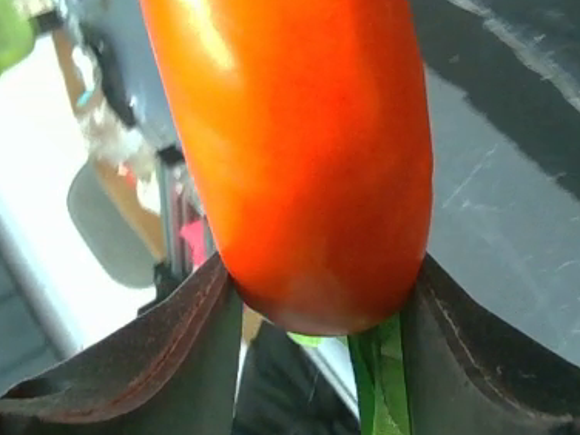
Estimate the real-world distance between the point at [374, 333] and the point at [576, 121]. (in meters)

Close to 0.220 meters.

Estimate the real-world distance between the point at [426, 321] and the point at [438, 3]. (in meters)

Close to 0.274 meters.

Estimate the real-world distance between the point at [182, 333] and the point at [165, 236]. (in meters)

Close to 0.868 meters.

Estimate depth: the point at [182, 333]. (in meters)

About 0.094 meters from the camera.

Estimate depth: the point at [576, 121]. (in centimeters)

Roughly 30.2 centimeters.

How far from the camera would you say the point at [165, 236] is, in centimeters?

That's 94.8 centimeters.

